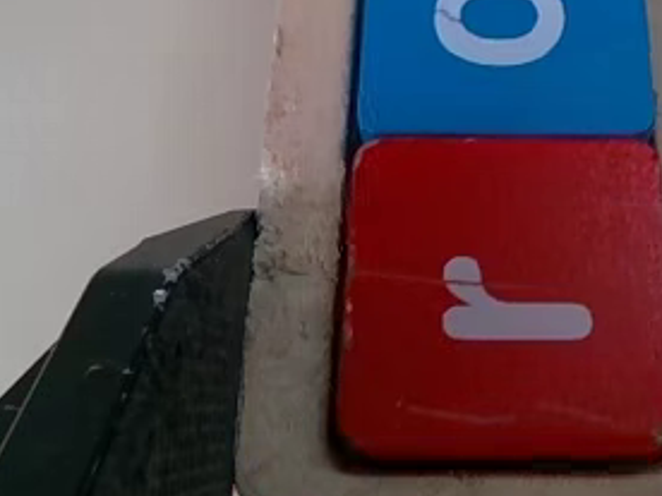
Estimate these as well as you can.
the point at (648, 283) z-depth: 0.088m
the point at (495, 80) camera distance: 0.099m
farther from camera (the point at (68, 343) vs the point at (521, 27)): the point at (521, 27)
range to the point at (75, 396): 0.069m
